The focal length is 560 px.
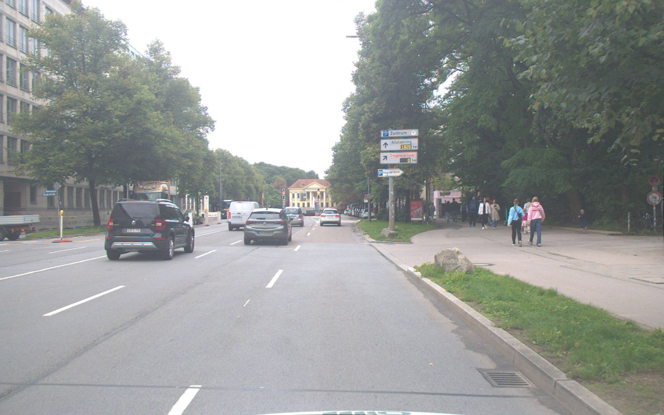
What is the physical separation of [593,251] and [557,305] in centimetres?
1134

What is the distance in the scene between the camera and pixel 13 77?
4546cm

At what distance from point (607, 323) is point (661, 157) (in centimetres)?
2170

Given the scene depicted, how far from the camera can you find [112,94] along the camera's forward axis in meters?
45.5

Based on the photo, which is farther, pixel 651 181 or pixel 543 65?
pixel 651 181

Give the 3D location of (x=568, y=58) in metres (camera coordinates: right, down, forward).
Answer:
(2.02, -1.21, 4.87)

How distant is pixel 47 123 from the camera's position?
134 feet

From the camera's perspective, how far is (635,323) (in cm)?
654

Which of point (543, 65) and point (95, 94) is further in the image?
point (95, 94)

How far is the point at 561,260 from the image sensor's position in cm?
1525

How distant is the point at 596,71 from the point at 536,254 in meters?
13.1

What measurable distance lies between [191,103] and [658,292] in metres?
54.4

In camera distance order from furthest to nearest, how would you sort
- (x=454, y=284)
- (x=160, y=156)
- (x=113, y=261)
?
1. (x=160, y=156)
2. (x=113, y=261)
3. (x=454, y=284)

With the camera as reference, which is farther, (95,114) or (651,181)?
(95,114)

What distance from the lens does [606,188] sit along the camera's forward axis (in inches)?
1032

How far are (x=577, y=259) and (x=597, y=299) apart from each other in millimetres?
7415

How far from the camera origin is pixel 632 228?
86.9 ft

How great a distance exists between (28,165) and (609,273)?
39.3 meters

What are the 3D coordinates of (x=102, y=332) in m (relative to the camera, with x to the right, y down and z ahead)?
(-2.85, 1.49, 6.77)

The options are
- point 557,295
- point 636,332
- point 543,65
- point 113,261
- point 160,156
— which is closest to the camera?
point 543,65

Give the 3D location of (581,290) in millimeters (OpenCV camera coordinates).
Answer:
(4199, 1415, 9611)

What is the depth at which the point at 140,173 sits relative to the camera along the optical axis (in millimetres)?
49993

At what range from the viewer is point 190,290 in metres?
10.4
